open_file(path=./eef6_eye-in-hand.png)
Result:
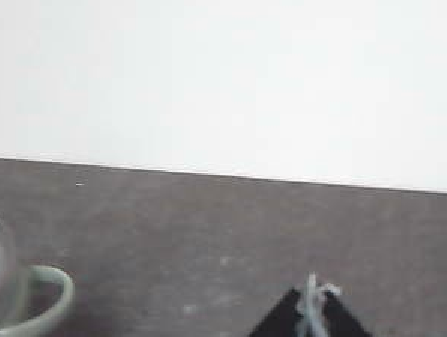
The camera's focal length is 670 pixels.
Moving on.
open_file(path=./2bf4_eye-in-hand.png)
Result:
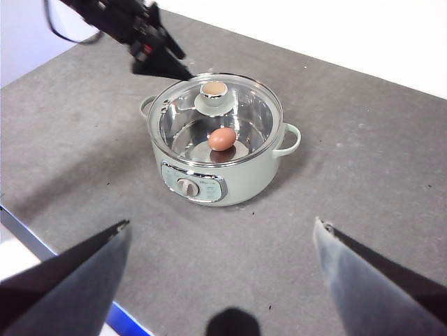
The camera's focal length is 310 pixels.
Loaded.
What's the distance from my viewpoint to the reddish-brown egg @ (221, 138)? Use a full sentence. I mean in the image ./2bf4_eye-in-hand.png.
Along the camera's viewing axis, the reddish-brown egg @ (221, 138) is 59.3 cm out.

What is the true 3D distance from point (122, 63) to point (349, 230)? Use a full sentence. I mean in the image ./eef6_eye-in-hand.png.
Point (122, 63) and point (349, 230) sit about 33.6 cm from each other.

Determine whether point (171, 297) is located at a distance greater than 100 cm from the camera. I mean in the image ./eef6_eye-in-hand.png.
No.

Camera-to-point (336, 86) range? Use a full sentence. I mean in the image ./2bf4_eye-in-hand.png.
Point (336, 86) has a depth from the camera of 80.0 cm.

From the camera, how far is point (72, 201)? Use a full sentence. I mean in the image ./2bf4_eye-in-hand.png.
The z-distance from the camera to point (72, 201) is 61.3 cm.

